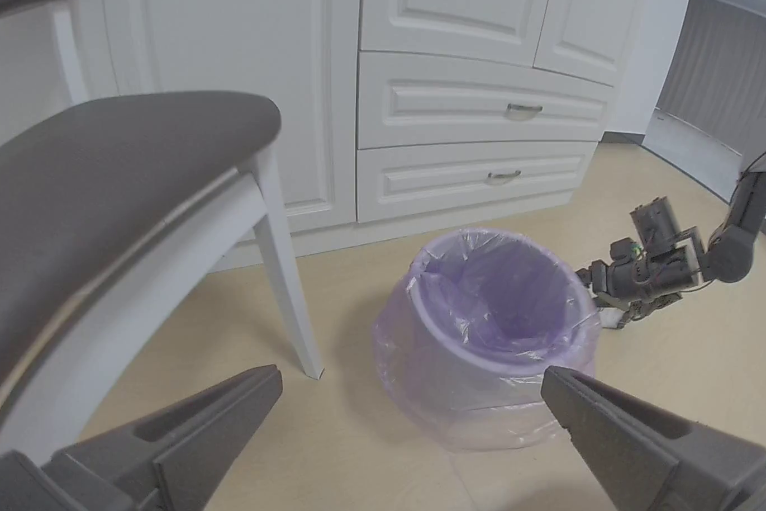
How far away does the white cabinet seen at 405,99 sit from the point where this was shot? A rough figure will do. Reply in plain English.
Around 52 cm.

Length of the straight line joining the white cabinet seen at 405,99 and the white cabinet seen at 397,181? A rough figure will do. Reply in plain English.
Close to 18 cm.

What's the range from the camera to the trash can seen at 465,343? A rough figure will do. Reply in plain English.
Estimated at 28 cm.

